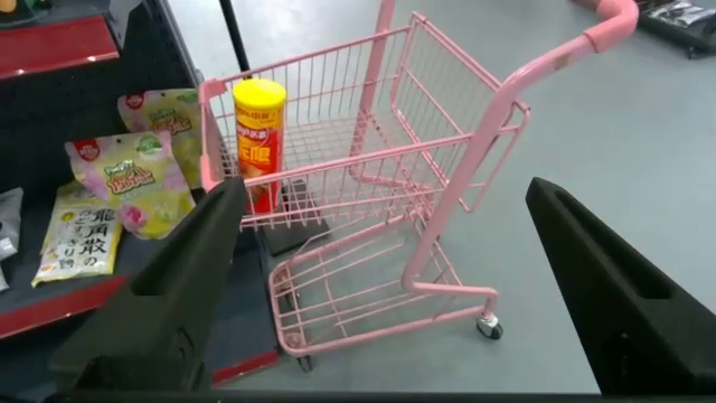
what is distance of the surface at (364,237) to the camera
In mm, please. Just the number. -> 1278
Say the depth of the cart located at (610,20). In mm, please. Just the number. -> 464
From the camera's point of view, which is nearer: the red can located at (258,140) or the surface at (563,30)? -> red can located at (258,140)
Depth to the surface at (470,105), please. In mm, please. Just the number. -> 1979
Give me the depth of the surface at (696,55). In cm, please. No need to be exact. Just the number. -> 223
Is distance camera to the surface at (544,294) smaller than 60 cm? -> No.
